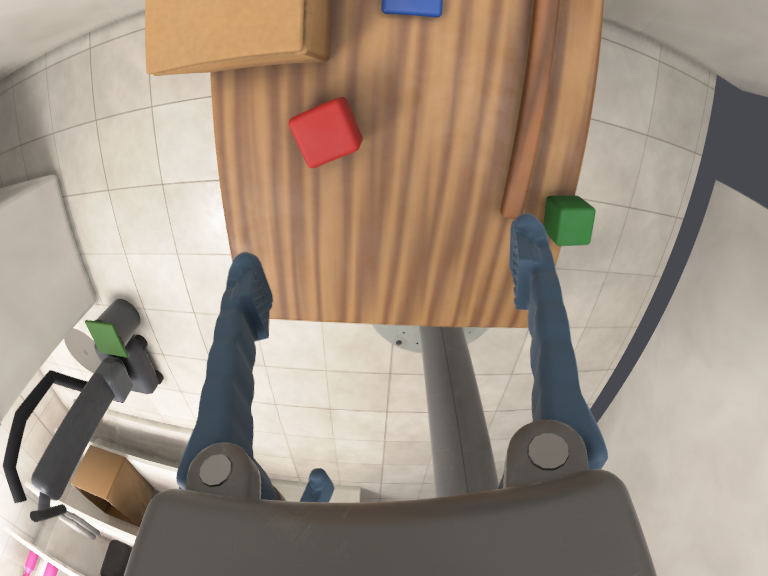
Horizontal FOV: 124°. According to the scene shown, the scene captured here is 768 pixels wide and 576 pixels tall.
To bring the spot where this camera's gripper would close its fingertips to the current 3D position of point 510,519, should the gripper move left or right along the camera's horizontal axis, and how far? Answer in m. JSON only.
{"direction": "right", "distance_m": 0.020}

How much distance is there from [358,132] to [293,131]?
66mm

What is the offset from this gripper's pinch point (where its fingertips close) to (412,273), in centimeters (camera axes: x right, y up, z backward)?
(3.6, 0.3, -27.0)

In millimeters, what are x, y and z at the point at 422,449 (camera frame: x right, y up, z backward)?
(235, -986, -1999)

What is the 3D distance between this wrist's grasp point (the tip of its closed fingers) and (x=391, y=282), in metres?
0.278

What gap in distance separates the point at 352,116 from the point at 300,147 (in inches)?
2.50

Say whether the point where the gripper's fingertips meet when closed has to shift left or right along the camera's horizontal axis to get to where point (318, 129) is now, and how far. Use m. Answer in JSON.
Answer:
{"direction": "left", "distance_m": 0.061}

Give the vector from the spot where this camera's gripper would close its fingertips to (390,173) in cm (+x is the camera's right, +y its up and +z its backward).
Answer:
(0.7, 11.1, -20.0)

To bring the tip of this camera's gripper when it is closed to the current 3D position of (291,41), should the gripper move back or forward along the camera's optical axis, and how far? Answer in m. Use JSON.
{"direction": "forward", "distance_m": 0.026}

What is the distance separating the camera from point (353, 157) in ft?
1.201

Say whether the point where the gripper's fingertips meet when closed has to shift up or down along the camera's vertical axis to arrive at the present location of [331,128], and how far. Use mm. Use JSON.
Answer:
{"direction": "up", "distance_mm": 131}

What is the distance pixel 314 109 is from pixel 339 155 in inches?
1.97

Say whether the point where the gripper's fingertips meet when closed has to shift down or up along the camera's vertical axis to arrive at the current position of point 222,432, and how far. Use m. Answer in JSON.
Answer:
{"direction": "down", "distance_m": 0.055}

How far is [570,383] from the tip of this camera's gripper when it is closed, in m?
0.114

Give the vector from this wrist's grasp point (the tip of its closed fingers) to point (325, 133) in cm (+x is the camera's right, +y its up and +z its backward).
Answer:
(-5.4, 12.7, -12.5)

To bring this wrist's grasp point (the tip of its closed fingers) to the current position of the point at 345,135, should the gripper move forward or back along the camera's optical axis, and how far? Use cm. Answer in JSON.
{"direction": "forward", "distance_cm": 12.6}

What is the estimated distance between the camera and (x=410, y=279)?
451 mm

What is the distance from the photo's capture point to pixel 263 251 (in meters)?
0.430

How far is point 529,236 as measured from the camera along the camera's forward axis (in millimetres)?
146

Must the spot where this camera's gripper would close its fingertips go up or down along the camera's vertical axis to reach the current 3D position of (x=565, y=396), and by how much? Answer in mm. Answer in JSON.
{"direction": "down", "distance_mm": 42}
